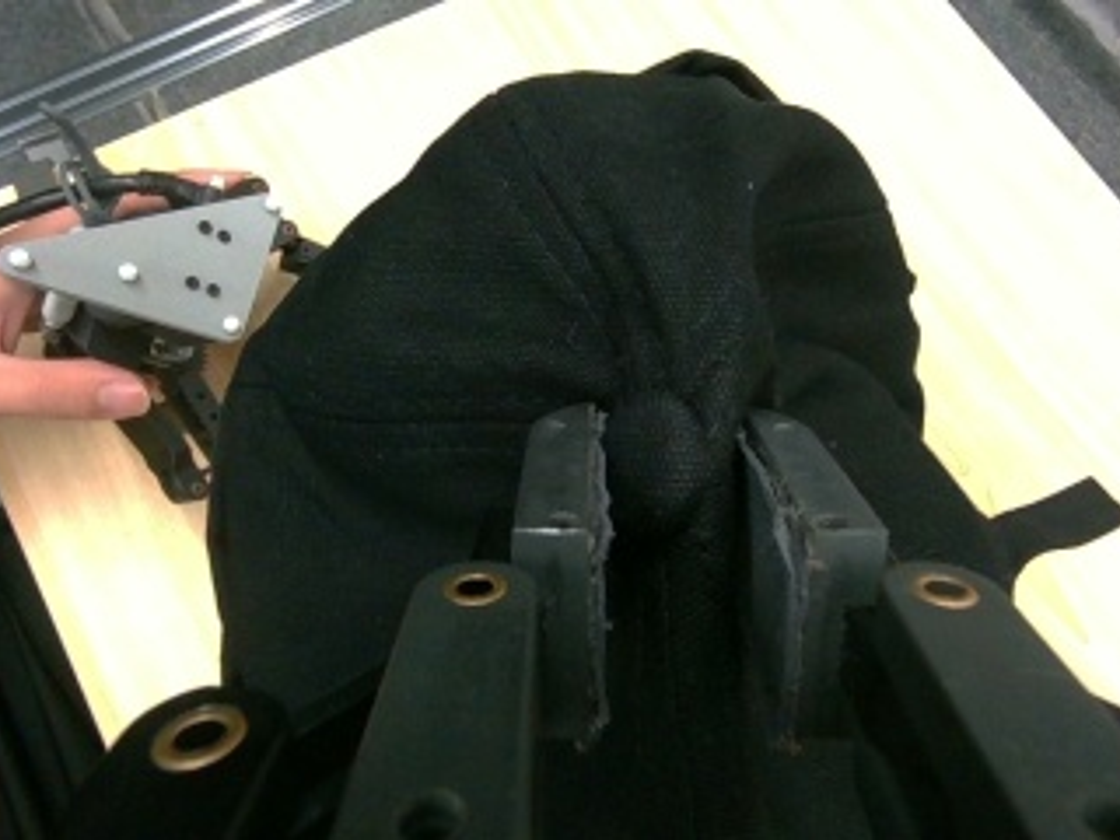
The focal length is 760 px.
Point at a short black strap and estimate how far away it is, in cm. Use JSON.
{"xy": [1065, 512], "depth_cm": 38.8}
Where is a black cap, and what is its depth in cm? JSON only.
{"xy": [593, 299], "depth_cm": 10.5}
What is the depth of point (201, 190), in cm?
27.7
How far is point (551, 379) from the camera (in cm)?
10.8
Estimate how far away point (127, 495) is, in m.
0.363
